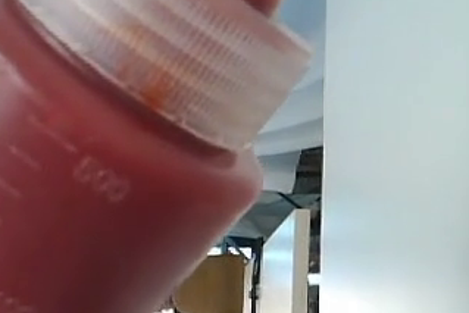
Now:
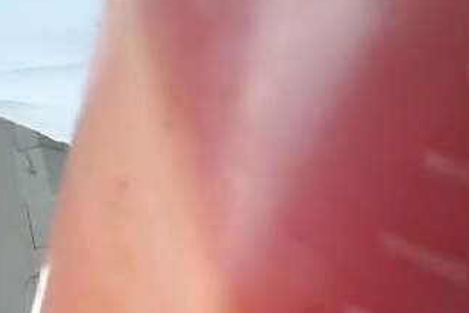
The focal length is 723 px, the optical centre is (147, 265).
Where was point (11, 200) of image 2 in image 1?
out of view
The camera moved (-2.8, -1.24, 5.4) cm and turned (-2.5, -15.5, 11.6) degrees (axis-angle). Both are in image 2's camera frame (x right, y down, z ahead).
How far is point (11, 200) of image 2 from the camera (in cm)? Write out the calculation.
Same point in image 1: out of view, so can't triangulate
Depth by eye ≈ 467.2 cm
